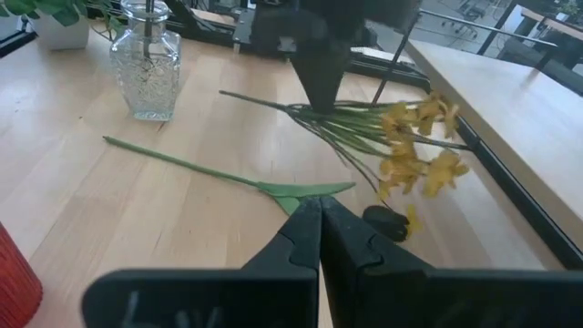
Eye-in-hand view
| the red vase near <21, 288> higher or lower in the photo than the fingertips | lower |
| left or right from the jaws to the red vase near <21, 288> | left |
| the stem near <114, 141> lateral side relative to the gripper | left |
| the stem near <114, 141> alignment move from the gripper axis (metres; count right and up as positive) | [-0.205, -0.036] |
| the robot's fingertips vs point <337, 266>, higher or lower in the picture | higher |
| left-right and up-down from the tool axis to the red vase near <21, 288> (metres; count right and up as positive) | [-0.173, -0.077] |
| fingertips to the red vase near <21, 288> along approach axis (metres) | 0.042 |
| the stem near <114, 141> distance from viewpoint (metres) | 0.322 |
